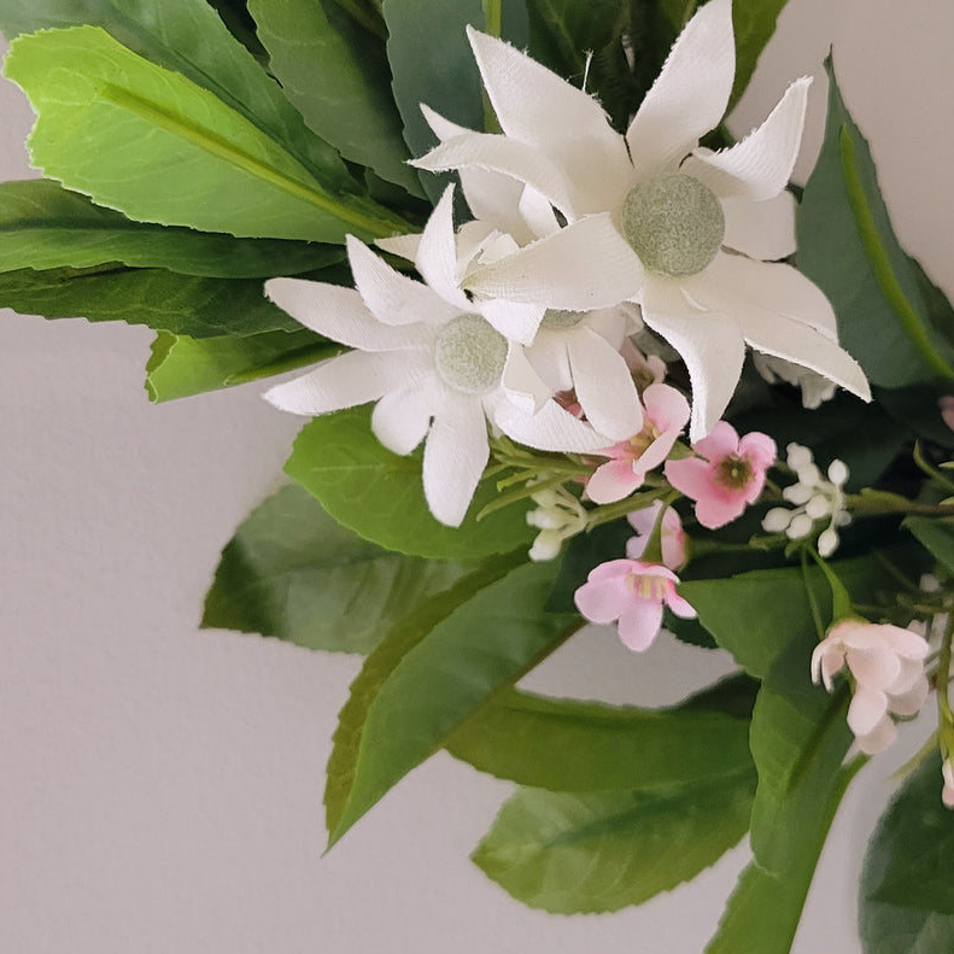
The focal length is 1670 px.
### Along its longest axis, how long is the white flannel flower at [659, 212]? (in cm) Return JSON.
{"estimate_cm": 7.4}

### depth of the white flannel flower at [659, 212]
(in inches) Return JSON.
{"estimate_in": 9.1}

